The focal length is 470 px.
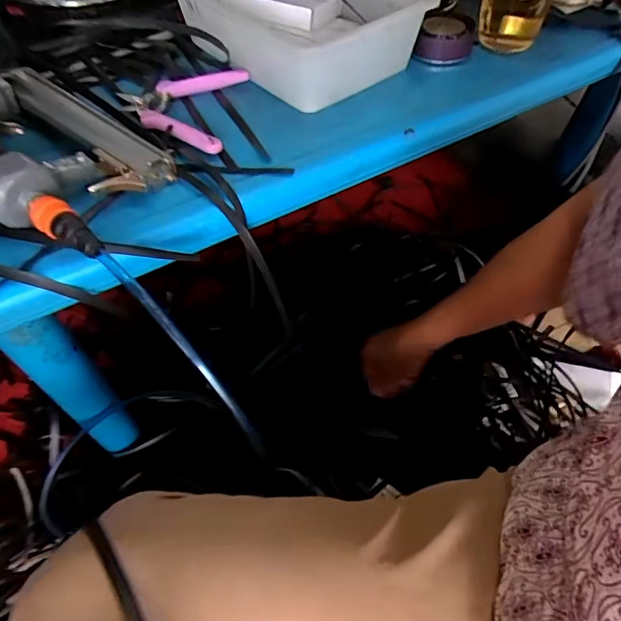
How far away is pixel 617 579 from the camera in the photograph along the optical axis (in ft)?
0.571

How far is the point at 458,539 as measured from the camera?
32.3cm

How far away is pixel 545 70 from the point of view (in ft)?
1.752

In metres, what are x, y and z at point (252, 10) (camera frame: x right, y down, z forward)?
(-0.065, -0.336, 0.520)

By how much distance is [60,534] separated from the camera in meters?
0.630

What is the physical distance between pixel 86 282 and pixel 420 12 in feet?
1.397

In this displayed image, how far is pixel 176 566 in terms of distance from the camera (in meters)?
0.292

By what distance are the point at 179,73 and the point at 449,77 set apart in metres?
0.320

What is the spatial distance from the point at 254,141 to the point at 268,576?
1.223 ft

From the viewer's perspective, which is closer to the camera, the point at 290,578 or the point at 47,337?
the point at 290,578

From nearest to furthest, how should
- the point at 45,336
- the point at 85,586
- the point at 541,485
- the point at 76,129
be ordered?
1. the point at 85,586
2. the point at 541,485
3. the point at 76,129
4. the point at 45,336

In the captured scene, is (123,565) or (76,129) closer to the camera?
(123,565)

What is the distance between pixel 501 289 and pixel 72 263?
38.4 cm

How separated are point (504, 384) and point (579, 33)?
51.5 centimetres

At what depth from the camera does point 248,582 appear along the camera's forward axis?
0.293 metres

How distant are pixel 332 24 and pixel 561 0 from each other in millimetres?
318

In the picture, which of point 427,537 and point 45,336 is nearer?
point 427,537

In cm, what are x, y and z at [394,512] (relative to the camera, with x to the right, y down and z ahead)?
(6.2, 14.7, 34.4)

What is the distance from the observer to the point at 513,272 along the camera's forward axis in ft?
1.461

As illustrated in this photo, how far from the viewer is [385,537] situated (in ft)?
1.061

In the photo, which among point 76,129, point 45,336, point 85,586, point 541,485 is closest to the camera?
point 85,586

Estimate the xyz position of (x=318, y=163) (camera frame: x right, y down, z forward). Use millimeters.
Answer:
(8, -139, 439)

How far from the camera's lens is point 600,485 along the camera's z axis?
20.0cm
